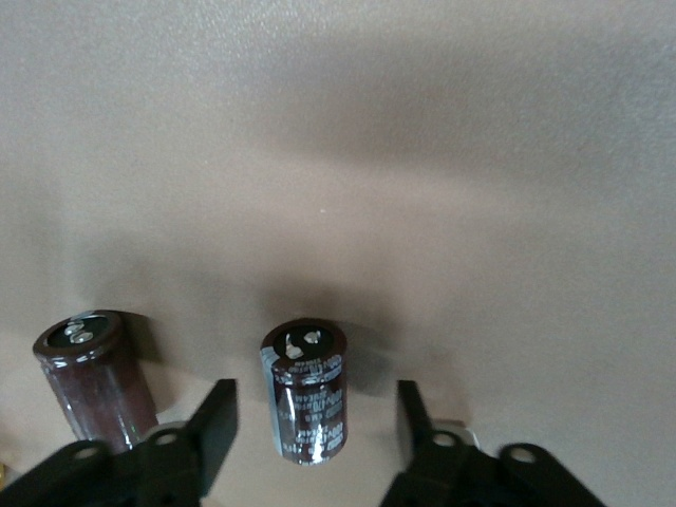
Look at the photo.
Prompt: How far laterally do the gripper fingers have to travel to be aligned with the electrolytic capacitor located at (x=301, y=351), in cm?
Response: 0.3 cm left

Prompt: Looking through the wrist camera, do I go up or down to face the electrolytic capacitor located at (x=301, y=351) head-on?
Response: up

Prompt: Estimate the camera's range to the electrolytic capacitor located at (x=301, y=351). I need it in cm.
Response: 14.2 cm

